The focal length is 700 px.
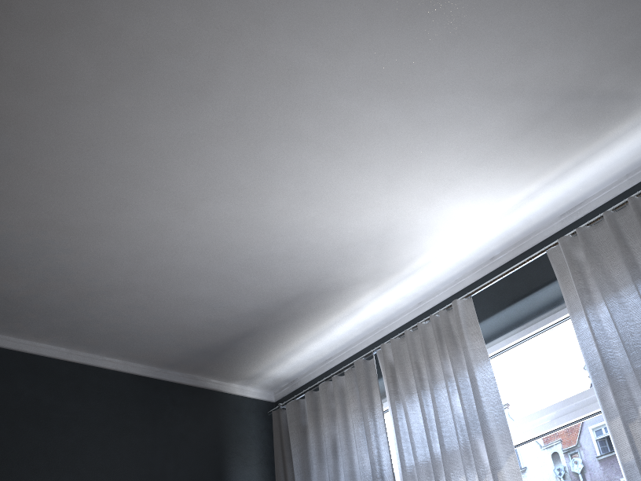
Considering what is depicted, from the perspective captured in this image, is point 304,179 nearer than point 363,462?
Yes

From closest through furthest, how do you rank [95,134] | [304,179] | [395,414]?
[95,134], [304,179], [395,414]

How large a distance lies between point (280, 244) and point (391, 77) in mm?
1064

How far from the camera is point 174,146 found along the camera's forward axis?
263cm

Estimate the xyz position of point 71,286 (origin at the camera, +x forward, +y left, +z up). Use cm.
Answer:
(332, 117, -22)

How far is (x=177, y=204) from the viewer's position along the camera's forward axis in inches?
114

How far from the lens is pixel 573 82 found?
101 inches

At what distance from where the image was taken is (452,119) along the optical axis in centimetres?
266

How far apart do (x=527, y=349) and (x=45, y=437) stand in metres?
2.46

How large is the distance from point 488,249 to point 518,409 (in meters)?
0.80

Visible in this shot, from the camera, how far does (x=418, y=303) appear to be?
383 cm

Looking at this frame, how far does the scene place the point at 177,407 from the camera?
13.5 feet

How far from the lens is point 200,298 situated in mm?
3533

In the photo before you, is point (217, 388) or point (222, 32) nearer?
point (222, 32)

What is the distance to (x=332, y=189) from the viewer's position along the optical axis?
2.93 m

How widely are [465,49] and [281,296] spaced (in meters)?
1.69

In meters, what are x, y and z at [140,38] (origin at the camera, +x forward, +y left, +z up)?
(2.22, 0.57, 0.63)

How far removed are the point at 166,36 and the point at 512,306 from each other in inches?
81.7

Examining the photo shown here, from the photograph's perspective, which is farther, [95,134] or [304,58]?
[95,134]

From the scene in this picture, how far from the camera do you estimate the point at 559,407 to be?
3.21 m

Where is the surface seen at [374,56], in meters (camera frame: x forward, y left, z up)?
(2.37, -0.18, 0.62)

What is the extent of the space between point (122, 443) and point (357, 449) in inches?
49.9

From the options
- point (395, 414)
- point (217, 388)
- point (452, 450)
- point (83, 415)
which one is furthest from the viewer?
point (217, 388)
